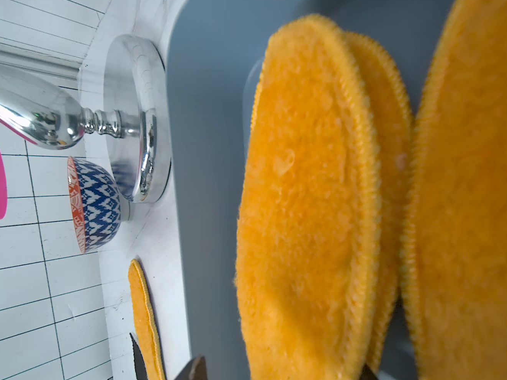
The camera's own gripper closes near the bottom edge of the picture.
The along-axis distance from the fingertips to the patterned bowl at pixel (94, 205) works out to 21.6 centimeters.
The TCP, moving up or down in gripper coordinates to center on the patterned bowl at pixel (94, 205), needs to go 2.8 centimeters down.
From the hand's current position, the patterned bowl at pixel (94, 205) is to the left.
